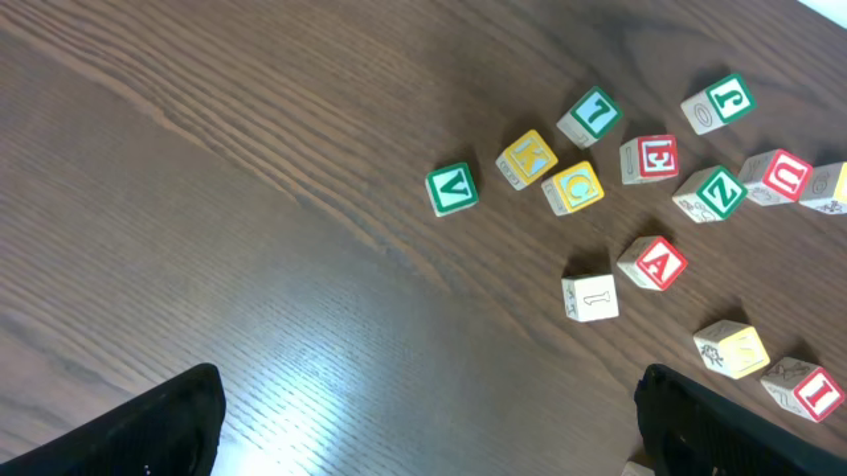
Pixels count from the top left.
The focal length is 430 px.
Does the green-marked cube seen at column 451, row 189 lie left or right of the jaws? Right
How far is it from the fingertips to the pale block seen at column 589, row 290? 24.1 cm
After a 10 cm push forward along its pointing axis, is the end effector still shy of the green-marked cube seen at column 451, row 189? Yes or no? Yes
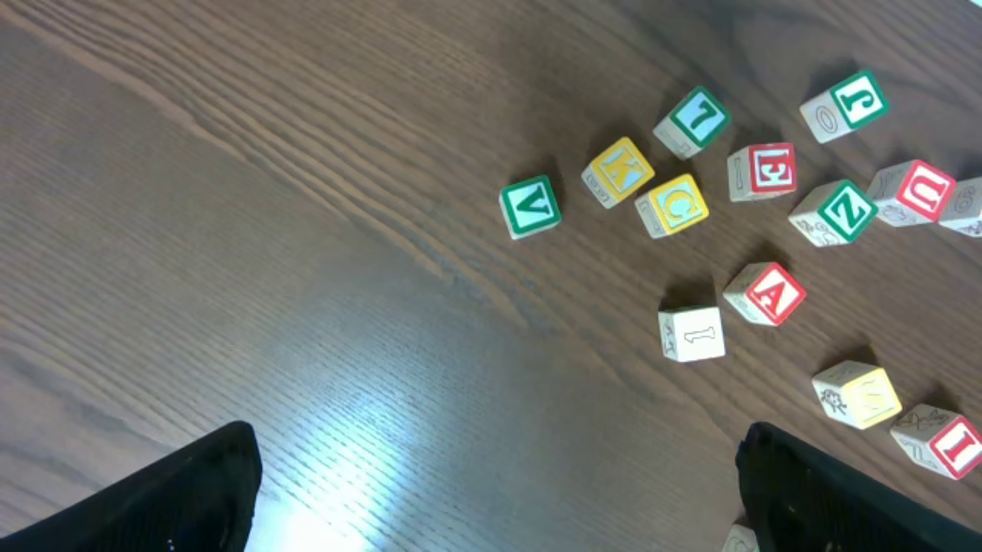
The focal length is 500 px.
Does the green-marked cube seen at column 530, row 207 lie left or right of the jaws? Right
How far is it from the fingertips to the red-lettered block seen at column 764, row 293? 26.9 cm
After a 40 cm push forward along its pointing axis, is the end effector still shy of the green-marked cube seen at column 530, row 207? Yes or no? No
